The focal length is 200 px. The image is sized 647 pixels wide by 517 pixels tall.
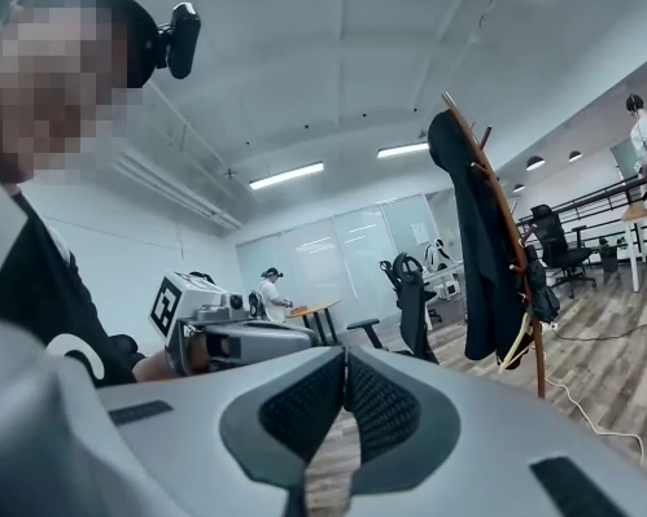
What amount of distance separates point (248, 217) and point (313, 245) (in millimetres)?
1627

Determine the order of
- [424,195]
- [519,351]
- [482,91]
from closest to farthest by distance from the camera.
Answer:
[519,351] < [482,91] < [424,195]

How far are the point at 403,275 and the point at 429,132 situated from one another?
2.347 feet

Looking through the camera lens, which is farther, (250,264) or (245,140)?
(250,264)

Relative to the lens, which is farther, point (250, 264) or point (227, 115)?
point (250, 264)

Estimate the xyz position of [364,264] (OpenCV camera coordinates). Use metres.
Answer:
(0.853, 0.136, 3.987)

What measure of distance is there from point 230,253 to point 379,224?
3.32 m

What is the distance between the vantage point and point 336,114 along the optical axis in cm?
303.3

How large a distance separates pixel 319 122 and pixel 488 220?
3545 millimetres

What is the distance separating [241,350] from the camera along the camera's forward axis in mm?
166

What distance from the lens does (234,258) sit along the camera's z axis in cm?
420.5

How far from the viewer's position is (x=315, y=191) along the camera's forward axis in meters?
4.26

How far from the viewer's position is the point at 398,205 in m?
4.10

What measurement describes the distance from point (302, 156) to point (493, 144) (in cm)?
389.5

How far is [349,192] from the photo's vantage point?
4.20 m

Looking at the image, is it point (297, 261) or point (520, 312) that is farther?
point (297, 261)

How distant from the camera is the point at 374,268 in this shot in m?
3.96

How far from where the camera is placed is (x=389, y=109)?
305.3 cm

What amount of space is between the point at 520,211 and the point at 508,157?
67.20 inches

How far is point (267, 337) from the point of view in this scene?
6.54 inches

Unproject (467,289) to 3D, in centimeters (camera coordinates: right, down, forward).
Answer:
(55.9, 12.6, 64.2)

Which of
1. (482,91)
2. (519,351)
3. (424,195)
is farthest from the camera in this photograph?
(424,195)

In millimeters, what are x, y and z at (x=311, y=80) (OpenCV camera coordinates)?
(-249, -2537, 2257)
